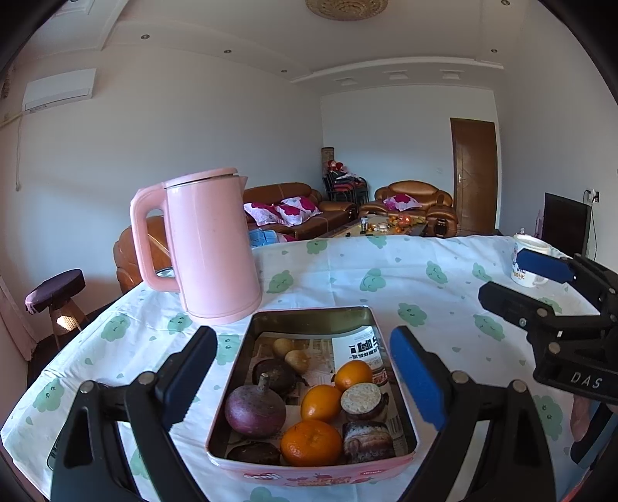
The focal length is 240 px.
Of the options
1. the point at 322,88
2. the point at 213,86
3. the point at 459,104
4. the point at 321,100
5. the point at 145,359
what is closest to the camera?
the point at 145,359

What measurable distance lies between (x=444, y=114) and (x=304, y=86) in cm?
265.1

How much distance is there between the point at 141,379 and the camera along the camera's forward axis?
0.211ft

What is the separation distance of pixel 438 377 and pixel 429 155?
4.54 m

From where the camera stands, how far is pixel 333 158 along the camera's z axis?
14.657 feet

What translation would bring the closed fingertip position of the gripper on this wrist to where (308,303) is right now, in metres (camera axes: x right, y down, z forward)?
(0.011, 0.029, 0.251)

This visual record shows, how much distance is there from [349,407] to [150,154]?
2.65m

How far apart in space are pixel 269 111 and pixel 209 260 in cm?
368.4

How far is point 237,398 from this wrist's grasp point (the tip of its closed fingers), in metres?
0.09

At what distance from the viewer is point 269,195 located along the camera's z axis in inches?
119.96

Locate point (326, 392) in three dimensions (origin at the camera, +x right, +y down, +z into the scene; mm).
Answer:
(21, 111, 184)

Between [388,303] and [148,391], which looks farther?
[388,303]

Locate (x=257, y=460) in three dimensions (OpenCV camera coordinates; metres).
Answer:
(-0.031, 0.138, 0.121)

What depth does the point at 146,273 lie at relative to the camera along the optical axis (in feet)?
0.98

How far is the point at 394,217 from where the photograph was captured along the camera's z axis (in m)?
2.20

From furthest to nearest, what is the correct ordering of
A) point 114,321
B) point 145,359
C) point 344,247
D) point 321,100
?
point 321,100 > point 344,247 > point 114,321 > point 145,359

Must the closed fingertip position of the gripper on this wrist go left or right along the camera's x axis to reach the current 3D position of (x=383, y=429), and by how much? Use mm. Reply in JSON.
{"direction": "right", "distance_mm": 61}

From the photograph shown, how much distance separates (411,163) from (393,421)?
4.49m

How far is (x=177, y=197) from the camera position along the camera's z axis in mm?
285

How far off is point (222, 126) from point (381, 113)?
2967 millimetres

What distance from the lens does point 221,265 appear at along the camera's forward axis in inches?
13.14

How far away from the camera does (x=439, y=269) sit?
44.6 cm

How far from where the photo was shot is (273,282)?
1.495 feet

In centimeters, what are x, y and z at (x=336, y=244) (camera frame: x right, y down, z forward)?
(7.2, -4.1, 49.4)

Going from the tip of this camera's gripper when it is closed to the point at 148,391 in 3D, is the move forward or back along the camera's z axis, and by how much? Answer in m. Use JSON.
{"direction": "back", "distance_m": 0.071}

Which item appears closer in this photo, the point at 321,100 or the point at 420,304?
the point at 420,304

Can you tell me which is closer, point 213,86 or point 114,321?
point 114,321
